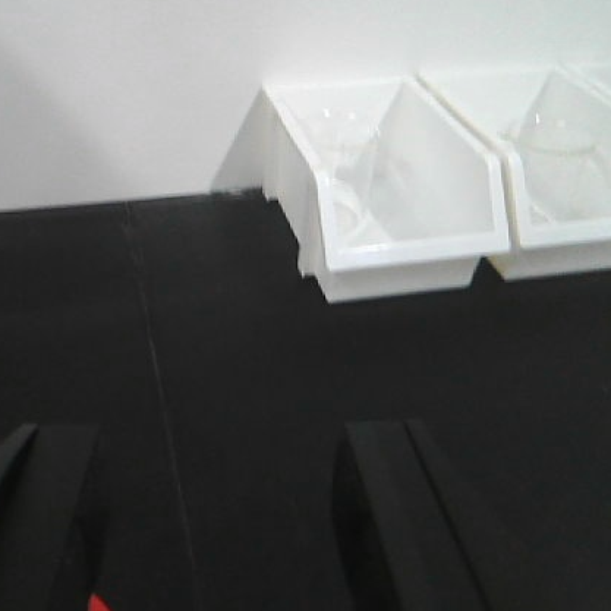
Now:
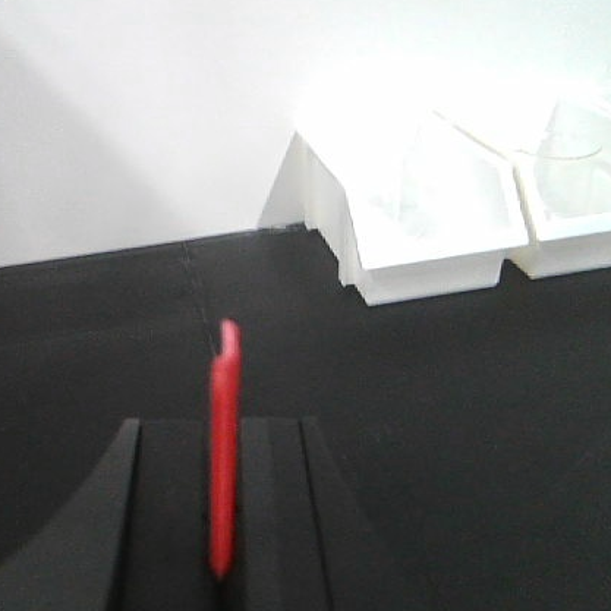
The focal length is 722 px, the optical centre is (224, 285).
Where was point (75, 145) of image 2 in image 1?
[1, 86]
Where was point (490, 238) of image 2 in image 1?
[468, 240]
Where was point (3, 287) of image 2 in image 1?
out of view
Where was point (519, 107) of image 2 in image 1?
[508, 77]
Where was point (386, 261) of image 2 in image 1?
[352, 263]
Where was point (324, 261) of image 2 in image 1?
[283, 242]
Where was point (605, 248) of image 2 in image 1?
[587, 254]
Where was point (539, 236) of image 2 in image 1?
[522, 241]
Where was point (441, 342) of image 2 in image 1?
[405, 356]
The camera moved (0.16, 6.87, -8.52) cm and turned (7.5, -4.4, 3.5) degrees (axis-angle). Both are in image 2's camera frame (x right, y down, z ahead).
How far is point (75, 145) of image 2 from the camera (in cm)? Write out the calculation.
Match in image 1: (1, 86)
Lens distortion: small
With the camera's turn undone = (1, 86) rotated by (-7.5, 4.4, -3.5) degrees = (57, 199)
Disparity in y = 199 - 145 = 54 px
Pixels from centre = 199 - 285 = -86 px
Depth = (focal length × move down - pixels from centre × move ahead) / disparity = (722 × 6.87 - (-86) × (-8.52)) / 54 = (4960.14 - 732.72) / 54 = 4227.42 / 54 = 78.3 cm
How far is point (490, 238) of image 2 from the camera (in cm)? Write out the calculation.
Match in image 1: (468, 240)
Lens distortion: small
With the camera's turn undone = (468, 240) rotated by (-7.5, 4.4, -3.5) degrees = (531, 318)
Disparity in y = 318 - 238 = 80 px
Pixels from centre = 318 - 285 = 33 px
Depth = (focal length × move down - pixels from centre × move ahead) / disparity = (722 × 6.87 - 33 × (-8.52)) / 80 = (4960.14 - (-281.16)) / 80 = 5241.3 / 80 = 65.5 cm
